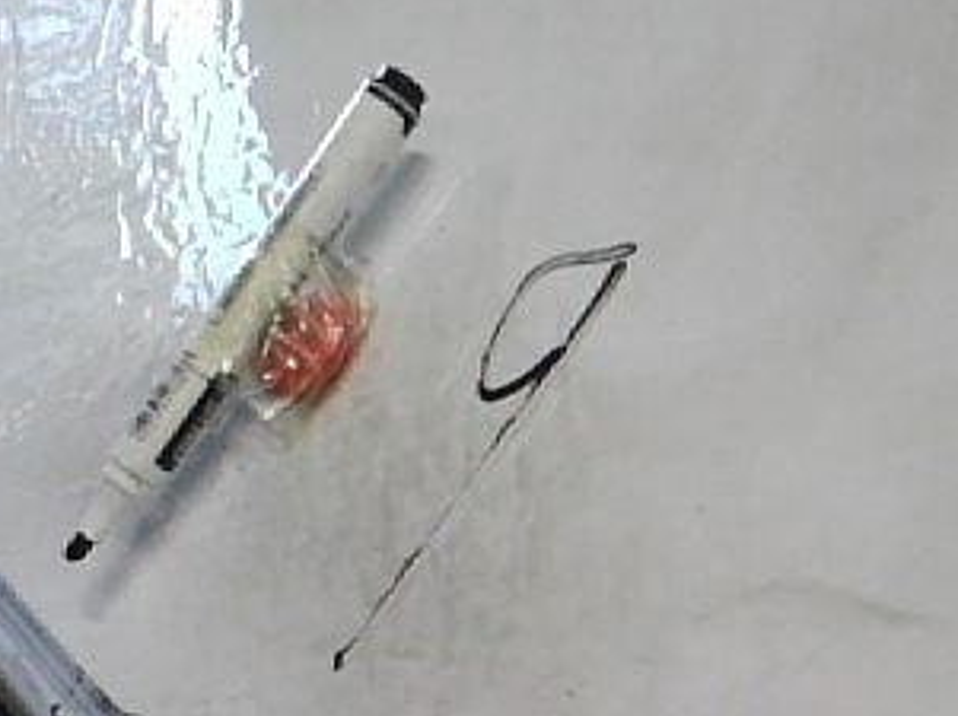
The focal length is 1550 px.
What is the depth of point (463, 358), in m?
0.345
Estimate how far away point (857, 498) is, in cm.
27.2
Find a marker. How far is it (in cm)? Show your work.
Position in the image: (358, 154)
Endpoints: (81, 559), (409, 78)
Span in the image = sqrt((409 - 81)^2 + (559 - 78)^2) = 582 px
Physical span ≈ 14.1 cm
Distance from the camera = focal length * physical span / span in the image = 1550 * 14.1 / 582 = 37.6 cm
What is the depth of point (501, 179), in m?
0.360
